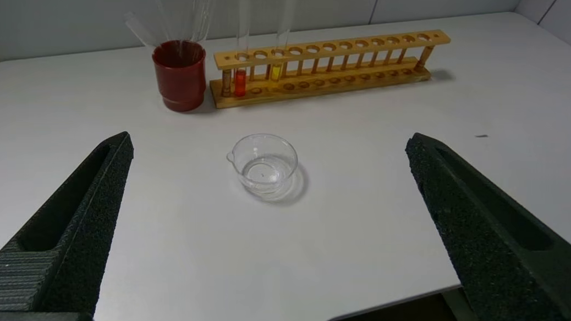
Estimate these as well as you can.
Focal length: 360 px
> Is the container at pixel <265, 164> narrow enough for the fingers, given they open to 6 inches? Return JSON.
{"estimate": true}
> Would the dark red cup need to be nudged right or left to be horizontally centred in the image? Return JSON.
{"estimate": "right"}
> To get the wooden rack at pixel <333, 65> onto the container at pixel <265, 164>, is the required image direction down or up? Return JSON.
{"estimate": "down"}
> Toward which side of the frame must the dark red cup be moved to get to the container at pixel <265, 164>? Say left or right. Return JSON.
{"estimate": "right"}
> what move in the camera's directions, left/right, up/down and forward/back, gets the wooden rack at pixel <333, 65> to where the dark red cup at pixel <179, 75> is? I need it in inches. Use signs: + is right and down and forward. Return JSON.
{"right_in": -10.2, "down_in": 1.8, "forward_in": -5.0}
